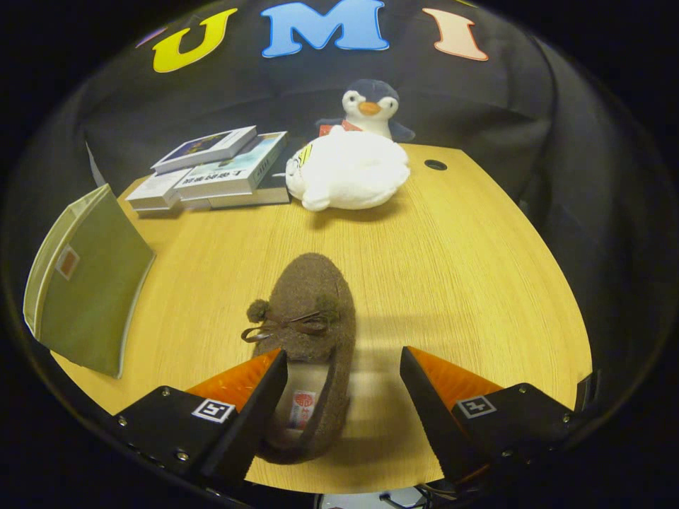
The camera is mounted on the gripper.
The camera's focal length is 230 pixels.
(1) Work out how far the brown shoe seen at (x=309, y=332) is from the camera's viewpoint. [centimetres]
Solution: Roughly 17 cm
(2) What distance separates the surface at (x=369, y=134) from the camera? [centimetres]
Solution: Roughly 32 cm
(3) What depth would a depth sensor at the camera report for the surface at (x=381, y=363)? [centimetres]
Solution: Roughly 21 cm
